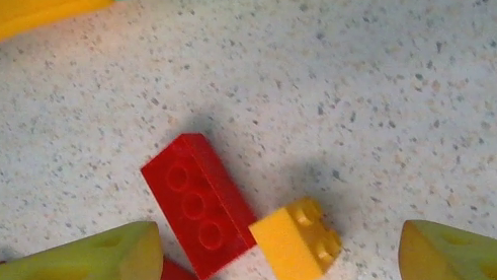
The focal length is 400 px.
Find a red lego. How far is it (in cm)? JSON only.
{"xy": [203, 206], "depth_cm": 18.9}
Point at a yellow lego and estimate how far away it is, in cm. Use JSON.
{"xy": [298, 247], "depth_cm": 16.0}
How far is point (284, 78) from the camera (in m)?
0.202
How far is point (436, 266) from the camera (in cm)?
7.4
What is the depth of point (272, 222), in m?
0.165
